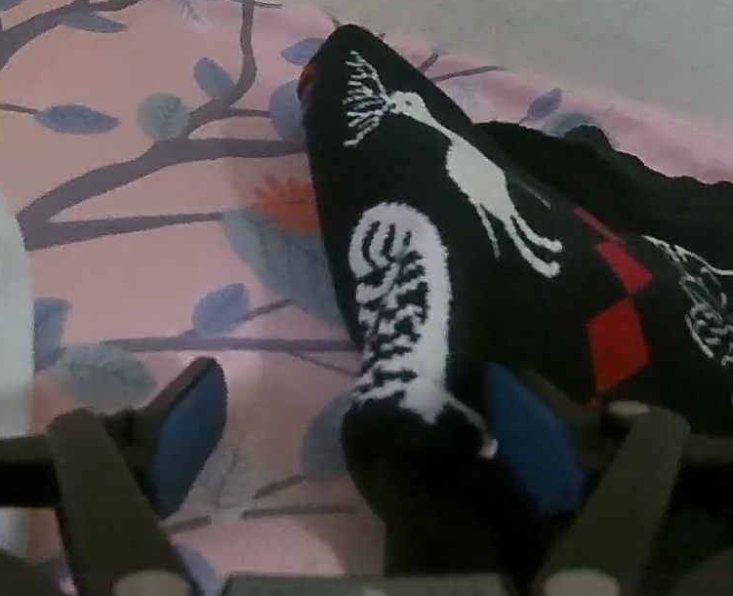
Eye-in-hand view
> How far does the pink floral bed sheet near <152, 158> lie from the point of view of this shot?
21.4 cm
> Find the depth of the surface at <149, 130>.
22.1 cm
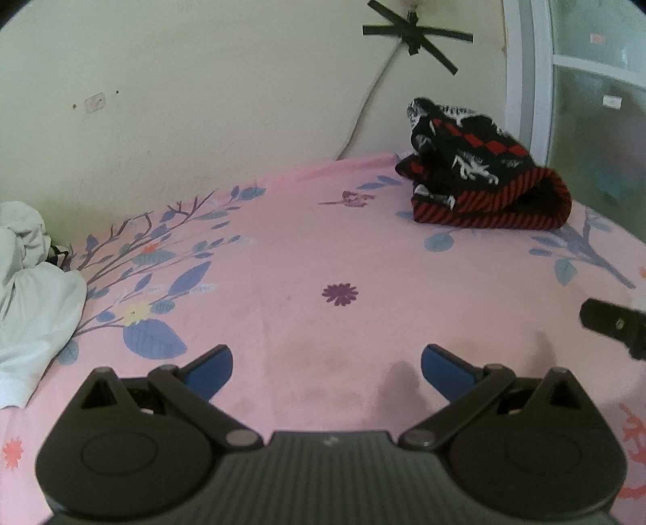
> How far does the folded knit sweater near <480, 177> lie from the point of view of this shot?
25.1 cm
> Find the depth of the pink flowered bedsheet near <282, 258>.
25.8 cm
